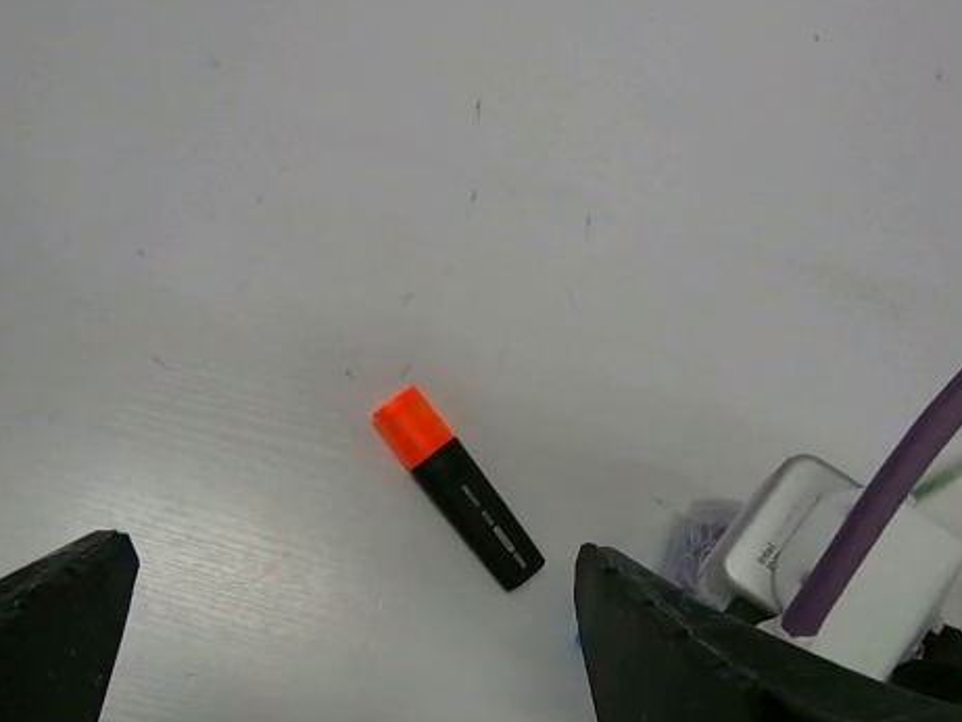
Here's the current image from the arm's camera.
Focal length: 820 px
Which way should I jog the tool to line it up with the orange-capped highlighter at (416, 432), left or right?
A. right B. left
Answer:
A
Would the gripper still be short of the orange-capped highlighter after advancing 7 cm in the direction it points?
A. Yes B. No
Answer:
A
